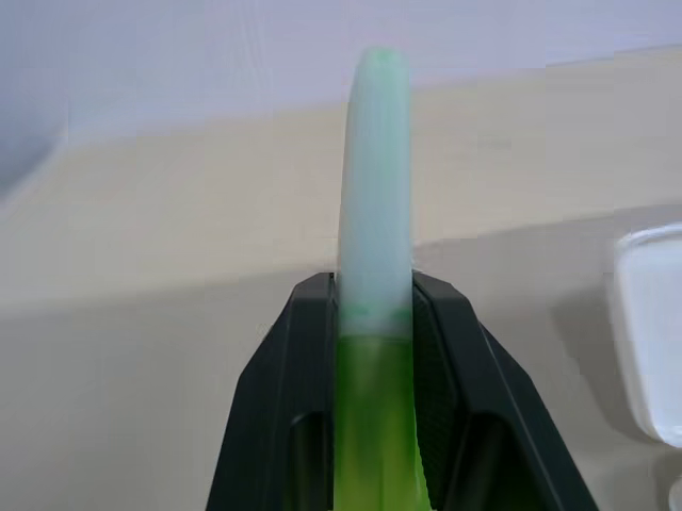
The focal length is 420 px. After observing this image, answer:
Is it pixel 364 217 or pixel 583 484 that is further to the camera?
pixel 364 217

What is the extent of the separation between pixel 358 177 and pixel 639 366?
0.15m

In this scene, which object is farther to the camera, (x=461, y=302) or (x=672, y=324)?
(x=672, y=324)

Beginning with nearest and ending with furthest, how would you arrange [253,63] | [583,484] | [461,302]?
1. [583,484]
2. [461,302]
3. [253,63]

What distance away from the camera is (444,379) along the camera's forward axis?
0.06 meters

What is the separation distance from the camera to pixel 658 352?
0.557 feet

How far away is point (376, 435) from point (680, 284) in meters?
0.17

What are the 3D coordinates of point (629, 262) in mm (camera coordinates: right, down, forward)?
(120, 3, 172)

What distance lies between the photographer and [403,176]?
0.10 metres

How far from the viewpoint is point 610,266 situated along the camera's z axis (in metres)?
0.17

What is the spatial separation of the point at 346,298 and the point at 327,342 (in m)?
0.02

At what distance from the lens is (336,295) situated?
0.09 metres

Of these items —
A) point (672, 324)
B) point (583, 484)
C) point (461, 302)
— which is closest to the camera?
point (583, 484)

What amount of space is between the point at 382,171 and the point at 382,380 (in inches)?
1.85

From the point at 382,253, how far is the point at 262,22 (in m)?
0.47

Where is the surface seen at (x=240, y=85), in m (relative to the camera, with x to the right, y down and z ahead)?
(-0.122, -0.208, 0.511)

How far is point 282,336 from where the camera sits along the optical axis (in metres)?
0.07

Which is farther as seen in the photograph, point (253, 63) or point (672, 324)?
point (253, 63)

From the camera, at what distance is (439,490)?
69mm

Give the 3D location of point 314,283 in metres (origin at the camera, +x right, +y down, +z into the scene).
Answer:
(-0.005, 0.006, 0.088)

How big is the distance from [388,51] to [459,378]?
0.294ft

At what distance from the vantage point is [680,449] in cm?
17.5

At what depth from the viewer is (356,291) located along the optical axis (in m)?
0.09
